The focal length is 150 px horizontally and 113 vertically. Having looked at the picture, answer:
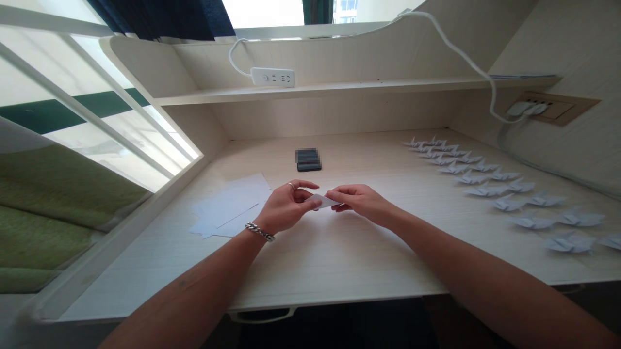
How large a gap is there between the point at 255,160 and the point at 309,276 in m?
0.445

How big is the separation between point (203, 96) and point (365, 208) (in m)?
0.538

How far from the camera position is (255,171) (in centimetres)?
46.6

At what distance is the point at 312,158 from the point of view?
49.1 cm

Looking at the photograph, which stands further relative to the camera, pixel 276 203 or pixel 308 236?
pixel 308 236

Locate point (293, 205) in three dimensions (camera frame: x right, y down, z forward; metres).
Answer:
(-0.036, 0.062, 0.234)

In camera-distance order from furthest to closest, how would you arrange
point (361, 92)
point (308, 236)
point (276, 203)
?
1. point (361, 92)
2. point (308, 236)
3. point (276, 203)

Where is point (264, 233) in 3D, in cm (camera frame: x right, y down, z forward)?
(-7.5, 11.1, 21.8)

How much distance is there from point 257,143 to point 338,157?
351 millimetres

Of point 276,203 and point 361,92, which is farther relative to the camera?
point 361,92

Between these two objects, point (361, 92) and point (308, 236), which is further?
point (361, 92)

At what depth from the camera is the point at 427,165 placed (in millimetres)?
454

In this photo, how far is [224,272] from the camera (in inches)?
7.41

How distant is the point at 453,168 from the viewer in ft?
1.358

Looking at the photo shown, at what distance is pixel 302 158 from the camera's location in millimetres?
490

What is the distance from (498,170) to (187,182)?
823mm

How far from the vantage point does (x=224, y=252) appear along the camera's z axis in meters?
0.193

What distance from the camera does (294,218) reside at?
227 millimetres

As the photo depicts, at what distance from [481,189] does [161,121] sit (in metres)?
0.913

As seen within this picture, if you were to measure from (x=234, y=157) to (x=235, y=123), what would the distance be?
211mm

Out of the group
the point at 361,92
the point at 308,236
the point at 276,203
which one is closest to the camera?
the point at 276,203

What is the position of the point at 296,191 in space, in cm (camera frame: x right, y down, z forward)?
(-3.7, 4.0, 27.8)

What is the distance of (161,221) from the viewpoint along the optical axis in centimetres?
31.8
